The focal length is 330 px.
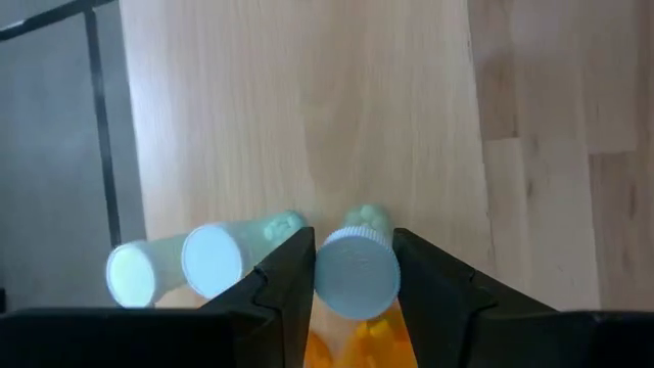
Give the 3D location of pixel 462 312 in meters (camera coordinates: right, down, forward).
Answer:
(0.025, 0.023, 0.061)

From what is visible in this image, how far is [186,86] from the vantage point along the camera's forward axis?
185mm

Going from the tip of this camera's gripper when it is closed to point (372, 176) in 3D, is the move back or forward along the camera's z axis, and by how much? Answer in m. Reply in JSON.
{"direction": "forward", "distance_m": 0.042}

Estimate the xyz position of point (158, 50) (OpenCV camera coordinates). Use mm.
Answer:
(-99, -79, 190)

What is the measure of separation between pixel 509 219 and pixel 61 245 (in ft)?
6.949

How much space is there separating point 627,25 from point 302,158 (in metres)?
0.255

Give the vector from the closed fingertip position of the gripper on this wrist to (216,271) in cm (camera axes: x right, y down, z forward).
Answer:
(-4.9, 1.0, 0.4)

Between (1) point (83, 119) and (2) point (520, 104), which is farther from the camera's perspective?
(1) point (83, 119)

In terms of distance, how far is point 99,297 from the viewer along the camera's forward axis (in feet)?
5.382

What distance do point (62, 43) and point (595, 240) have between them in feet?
6.996

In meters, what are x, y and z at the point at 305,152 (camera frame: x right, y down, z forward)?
(-0.012, -0.017, 0.162)

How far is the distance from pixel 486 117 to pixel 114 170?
1699 mm

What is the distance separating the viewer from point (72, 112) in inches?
63.01

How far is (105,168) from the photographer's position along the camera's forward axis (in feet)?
5.100

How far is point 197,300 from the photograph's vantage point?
19.5 cm

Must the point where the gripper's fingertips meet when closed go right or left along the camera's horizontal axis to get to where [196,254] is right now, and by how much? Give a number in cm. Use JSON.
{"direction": "left", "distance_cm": 5.6}

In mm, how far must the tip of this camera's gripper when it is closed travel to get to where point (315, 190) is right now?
58

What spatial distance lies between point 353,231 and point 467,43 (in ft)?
0.315

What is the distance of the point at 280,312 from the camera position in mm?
57

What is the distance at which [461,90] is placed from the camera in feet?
0.448

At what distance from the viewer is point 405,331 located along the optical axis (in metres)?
0.152

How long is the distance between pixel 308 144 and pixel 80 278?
203.0cm

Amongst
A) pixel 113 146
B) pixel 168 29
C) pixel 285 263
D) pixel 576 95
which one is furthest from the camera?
pixel 113 146

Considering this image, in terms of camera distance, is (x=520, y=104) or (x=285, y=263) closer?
(x=285, y=263)

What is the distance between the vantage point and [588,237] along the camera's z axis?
25.1cm

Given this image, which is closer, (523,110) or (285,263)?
(285,263)

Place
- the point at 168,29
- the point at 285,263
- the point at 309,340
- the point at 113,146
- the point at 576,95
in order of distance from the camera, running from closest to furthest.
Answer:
1. the point at 285,263
2. the point at 309,340
3. the point at 168,29
4. the point at 576,95
5. the point at 113,146
